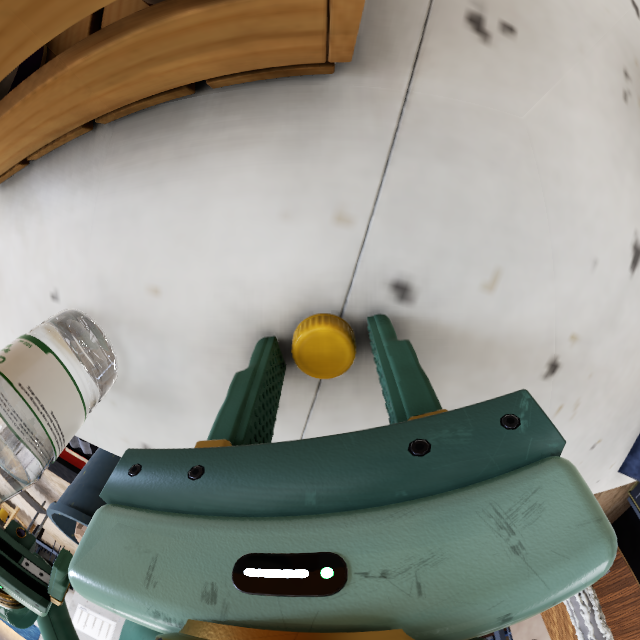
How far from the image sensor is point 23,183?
11.0cm

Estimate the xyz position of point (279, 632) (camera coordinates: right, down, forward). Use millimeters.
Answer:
(-5, 40, 23)

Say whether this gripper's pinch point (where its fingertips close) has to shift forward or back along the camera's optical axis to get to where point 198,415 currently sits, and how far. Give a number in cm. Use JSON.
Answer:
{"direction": "forward", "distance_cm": 2.5}

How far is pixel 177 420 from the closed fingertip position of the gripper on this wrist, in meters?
0.118

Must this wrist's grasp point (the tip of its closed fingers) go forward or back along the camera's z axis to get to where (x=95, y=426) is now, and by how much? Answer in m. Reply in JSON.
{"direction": "forward", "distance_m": 0.039}

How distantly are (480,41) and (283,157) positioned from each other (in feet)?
0.387

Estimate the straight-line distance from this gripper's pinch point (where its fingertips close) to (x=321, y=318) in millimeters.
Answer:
17

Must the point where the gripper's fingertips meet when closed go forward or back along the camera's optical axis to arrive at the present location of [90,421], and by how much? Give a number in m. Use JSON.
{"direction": "forward", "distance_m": 0.037}

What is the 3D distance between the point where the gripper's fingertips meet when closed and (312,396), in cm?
3.6

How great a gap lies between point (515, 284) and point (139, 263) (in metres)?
0.200

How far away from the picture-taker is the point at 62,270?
13.6 centimetres

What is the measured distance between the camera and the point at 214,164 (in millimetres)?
116

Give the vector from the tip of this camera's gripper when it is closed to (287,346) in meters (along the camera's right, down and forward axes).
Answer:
(-0.019, 0.002, 0.002)

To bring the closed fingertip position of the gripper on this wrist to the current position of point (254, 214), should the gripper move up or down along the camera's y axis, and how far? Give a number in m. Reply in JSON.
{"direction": "up", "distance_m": 0.059}

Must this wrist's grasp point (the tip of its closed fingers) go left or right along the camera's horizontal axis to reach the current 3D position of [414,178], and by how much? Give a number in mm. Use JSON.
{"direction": "right", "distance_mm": 39}

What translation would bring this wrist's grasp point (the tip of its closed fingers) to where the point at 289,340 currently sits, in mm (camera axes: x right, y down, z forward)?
(-18, -1, 0)

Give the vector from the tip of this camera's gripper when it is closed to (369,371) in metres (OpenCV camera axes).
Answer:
(0.024, 0.016, 0.008)

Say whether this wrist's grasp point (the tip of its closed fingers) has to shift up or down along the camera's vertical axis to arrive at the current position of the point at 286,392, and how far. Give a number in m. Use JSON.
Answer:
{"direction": "down", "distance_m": 0.030}

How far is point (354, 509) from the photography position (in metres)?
0.047

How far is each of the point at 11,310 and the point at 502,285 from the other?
34.3cm
